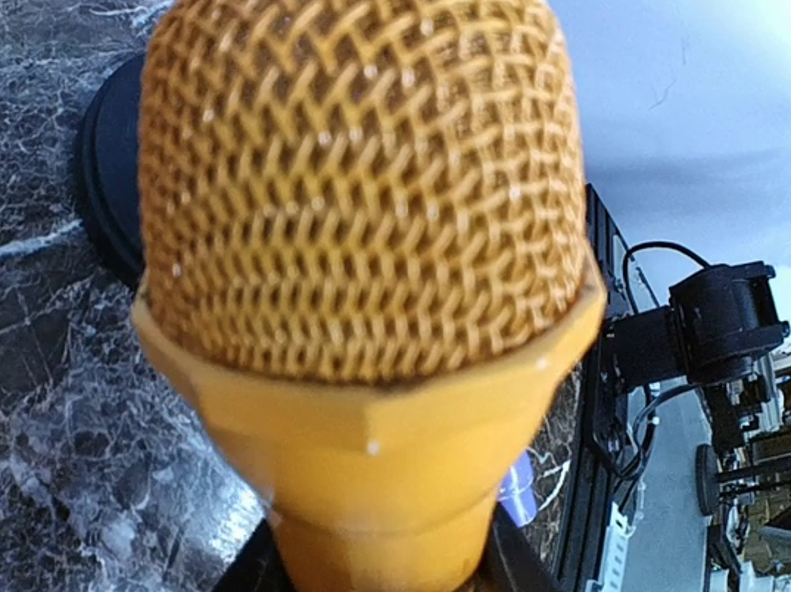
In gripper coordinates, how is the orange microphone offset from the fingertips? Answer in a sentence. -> Reaching the orange microphone means the fingers travel 0.2 centimetres left, 6.4 centimetres up and 2.1 centimetres back.
